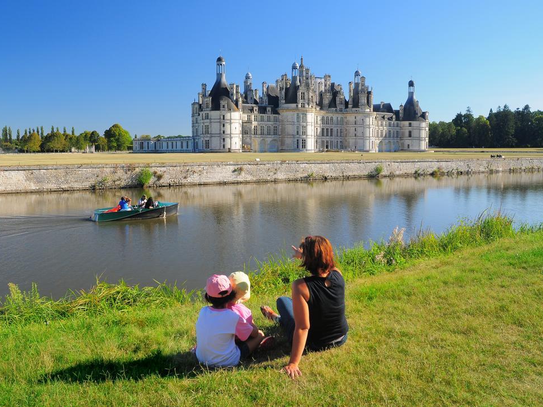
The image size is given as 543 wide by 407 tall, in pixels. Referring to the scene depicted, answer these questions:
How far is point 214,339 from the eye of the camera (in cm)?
390

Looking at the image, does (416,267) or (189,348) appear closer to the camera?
(189,348)

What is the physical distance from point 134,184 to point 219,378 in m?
28.1

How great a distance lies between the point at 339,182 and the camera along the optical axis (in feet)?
117

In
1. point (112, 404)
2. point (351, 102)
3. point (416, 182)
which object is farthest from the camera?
point (351, 102)

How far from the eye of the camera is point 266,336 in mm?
4525

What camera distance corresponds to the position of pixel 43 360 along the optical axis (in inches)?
167

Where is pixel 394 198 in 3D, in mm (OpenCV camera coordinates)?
(6674, -277, 24669)

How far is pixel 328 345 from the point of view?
13.7 feet

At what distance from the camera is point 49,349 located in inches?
179

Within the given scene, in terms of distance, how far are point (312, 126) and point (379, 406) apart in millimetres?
65424

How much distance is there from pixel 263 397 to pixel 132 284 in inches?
272

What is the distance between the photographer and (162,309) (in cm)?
673

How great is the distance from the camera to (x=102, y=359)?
4.25m

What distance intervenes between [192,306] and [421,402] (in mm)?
4105

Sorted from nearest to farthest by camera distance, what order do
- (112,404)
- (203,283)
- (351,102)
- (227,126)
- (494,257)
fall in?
(112,404) → (494,257) → (203,283) → (227,126) → (351,102)

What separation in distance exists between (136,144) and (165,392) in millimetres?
77344

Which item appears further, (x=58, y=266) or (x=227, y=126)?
(x=227, y=126)

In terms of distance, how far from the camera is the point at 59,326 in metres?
5.70

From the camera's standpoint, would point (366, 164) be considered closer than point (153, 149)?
Yes

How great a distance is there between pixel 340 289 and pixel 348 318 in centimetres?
128

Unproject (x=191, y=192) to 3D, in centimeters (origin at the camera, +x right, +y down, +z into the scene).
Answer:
(-483, -65, 2777)

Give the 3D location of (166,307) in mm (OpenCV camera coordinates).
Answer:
(-1640, 1618, 7154)
